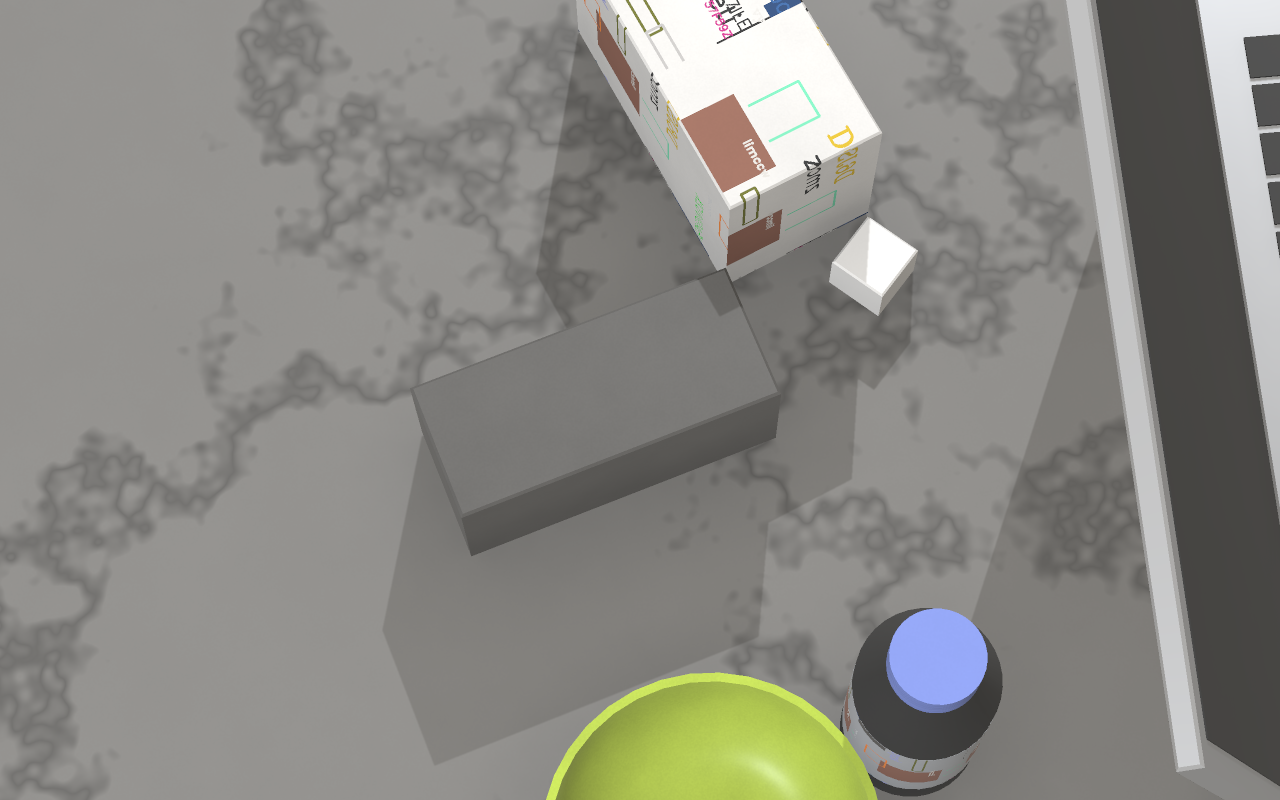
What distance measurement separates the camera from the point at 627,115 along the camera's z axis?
1.059m

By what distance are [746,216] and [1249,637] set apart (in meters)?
0.223

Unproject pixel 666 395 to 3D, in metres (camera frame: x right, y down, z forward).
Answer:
(0.009, -0.002, 0.972)

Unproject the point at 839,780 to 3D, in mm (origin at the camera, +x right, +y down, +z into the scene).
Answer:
(67, 127, 966)

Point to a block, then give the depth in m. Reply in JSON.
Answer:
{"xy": [873, 266], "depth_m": 1.018}

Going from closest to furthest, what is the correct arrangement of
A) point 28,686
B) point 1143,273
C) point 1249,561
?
point 1143,273 < point 1249,561 < point 28,686

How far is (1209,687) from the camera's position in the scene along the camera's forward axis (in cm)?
81.6

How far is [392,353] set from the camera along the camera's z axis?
1.033 meters

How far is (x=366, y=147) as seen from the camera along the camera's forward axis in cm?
105.7

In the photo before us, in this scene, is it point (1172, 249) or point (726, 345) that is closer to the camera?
point (1172, 249)

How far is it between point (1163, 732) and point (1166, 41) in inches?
9.25

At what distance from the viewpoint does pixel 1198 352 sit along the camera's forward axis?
908 millimetres

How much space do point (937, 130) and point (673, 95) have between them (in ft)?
0.408

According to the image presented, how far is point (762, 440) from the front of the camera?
101.8cm

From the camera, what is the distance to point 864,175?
3.302 feet

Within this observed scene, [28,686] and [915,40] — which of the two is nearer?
[28,686]

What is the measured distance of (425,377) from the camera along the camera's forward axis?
1.030m

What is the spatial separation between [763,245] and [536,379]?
0.103m
